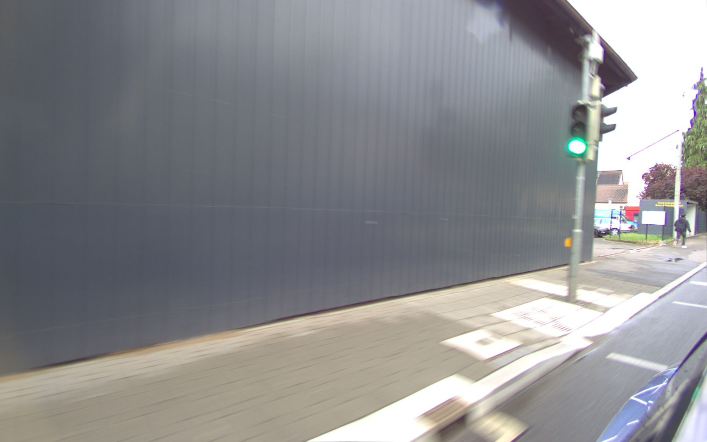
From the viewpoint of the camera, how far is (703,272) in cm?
1035

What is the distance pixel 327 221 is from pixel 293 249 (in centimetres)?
58

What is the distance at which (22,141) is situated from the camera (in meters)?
2.69

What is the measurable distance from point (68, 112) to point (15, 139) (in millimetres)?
394

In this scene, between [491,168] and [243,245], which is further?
[491,168]

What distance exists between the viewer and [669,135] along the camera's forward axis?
5100 cm

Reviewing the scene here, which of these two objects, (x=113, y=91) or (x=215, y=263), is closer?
(x=113, y=91)

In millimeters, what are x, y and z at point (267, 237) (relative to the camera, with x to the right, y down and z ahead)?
(-896, 222, 4023)

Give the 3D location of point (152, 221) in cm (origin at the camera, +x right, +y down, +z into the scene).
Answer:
(-177, 4, 331)

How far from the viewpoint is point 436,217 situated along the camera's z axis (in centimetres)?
604

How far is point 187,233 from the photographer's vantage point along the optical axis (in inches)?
137

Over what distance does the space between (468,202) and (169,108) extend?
5106 millimetres

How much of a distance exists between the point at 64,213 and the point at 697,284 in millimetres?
11769

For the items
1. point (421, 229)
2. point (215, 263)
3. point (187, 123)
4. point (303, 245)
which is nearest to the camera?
point (187, 123)

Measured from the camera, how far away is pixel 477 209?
22.6 feet

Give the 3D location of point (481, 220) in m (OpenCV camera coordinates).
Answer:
(2.53, 0.07, 6.99)

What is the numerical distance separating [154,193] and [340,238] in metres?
2.24

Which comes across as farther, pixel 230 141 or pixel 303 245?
pixel 303 245

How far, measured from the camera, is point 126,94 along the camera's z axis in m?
3.14

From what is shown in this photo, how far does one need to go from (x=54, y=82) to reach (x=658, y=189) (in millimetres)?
43772

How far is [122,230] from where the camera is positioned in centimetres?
317

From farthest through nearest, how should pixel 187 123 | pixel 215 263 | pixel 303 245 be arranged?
pixel 303 245 → pixel 215 263 → pixel 187 123

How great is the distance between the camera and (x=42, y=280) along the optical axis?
2.78 metres
